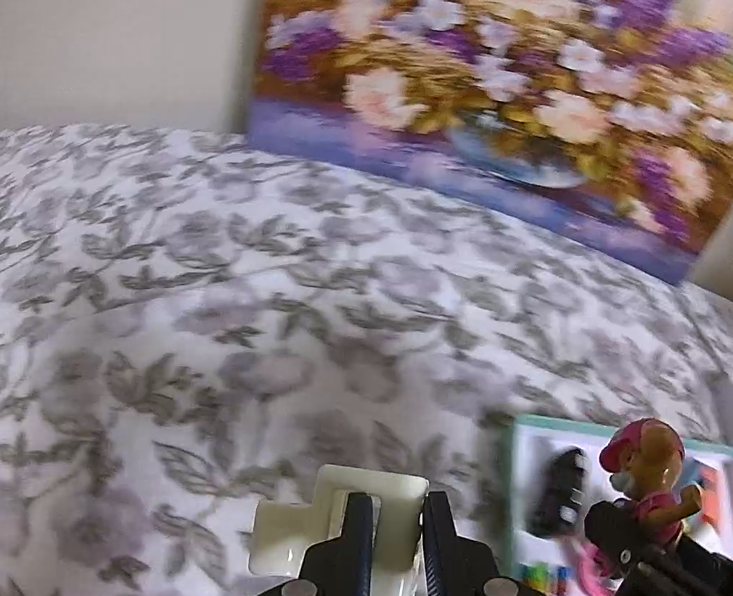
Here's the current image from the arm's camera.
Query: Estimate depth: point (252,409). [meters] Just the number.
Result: 0.307
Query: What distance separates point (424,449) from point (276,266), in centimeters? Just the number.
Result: 20.6
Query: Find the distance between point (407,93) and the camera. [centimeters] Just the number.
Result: 45.3
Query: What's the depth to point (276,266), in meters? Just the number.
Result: 0.397
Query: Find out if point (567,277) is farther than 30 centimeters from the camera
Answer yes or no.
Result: yes
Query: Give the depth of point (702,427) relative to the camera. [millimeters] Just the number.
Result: 364
